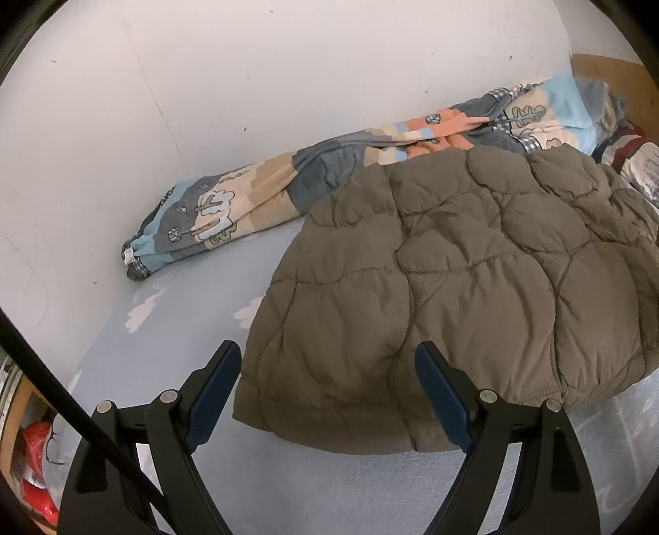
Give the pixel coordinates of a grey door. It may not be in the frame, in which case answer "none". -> none
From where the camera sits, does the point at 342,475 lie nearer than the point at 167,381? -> yes
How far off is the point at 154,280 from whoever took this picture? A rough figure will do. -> ~621 mm
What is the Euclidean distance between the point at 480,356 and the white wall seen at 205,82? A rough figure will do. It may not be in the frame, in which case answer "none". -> ~1210 mm
